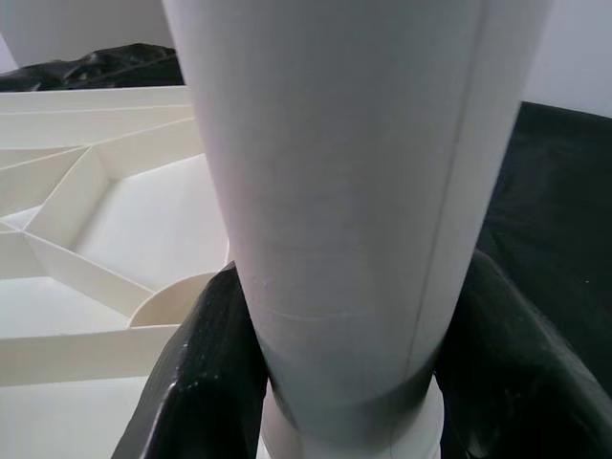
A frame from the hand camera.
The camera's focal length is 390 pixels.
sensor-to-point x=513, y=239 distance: 28.1 centimetres
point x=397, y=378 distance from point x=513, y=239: 26.0 centimetres
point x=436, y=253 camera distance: 5.1 centimetres
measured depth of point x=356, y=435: 6.9 centimetres
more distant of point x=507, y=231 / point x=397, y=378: point x=507, y=231
